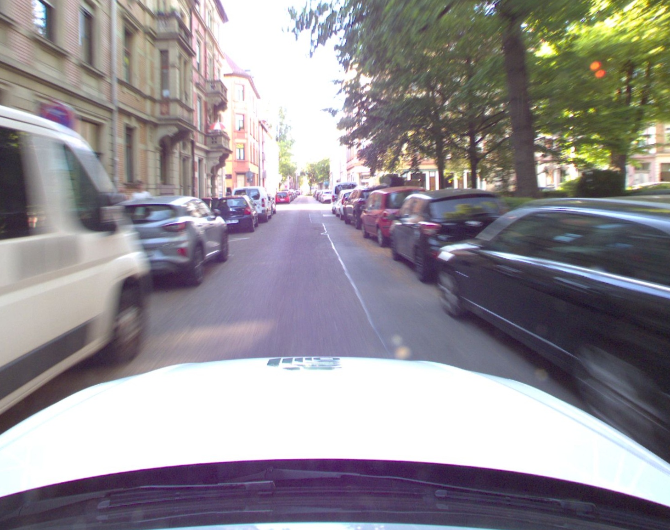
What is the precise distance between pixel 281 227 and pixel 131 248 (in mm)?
14066

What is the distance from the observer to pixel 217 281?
7772 millimetres

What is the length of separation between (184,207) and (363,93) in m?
18.7

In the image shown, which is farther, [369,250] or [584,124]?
[584,124]

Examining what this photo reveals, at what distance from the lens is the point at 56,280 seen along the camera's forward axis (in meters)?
2.98

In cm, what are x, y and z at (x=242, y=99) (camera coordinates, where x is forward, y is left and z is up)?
(4728, 1057, 1840)

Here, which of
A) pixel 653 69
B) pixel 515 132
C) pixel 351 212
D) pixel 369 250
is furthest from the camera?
pixel 653 69

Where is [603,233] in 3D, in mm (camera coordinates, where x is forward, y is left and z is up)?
(3248, -1828, 238)

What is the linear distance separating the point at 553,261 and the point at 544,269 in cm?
9

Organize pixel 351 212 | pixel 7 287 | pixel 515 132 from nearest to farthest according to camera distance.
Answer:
pixel 7 287 → pixel 515 132 → pixel 351 212

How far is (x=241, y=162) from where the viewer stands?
157 ft

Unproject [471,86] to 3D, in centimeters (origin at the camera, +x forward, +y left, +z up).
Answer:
(1581, -489, 639)

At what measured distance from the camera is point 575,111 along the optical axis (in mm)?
18668

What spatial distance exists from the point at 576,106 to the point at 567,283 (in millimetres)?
17008

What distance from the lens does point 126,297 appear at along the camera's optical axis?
4.13 metres

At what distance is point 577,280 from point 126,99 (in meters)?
15.7

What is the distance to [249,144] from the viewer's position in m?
48.3

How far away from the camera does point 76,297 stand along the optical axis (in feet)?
10.5

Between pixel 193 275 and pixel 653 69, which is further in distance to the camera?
pixel 653 69

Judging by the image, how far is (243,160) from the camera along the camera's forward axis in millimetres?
47929

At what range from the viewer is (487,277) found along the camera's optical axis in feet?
15.2

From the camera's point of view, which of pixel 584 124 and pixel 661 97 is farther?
pixel 661 97

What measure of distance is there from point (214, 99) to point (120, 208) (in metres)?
26.1
